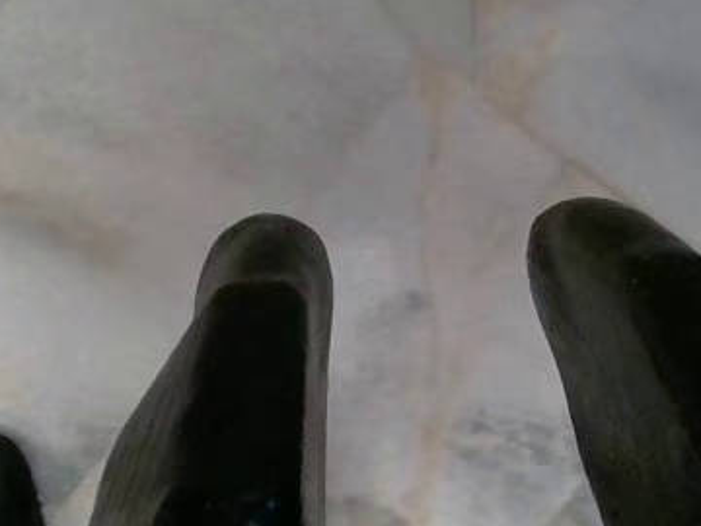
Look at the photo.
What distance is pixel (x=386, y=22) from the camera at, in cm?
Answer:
The camera is 65.8 centimeters from pixel (x=386, y=22).
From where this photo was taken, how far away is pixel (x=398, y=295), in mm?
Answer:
It's roughly 644 millimeters from the lens.
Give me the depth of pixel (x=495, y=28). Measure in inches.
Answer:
25.8 inches or so.
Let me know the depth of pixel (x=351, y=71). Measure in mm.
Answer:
That's 656 millimeters.
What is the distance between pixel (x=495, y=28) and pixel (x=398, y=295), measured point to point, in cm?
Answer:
Best guess: 24.0 centimeters.
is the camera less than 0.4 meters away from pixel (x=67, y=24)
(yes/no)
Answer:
no
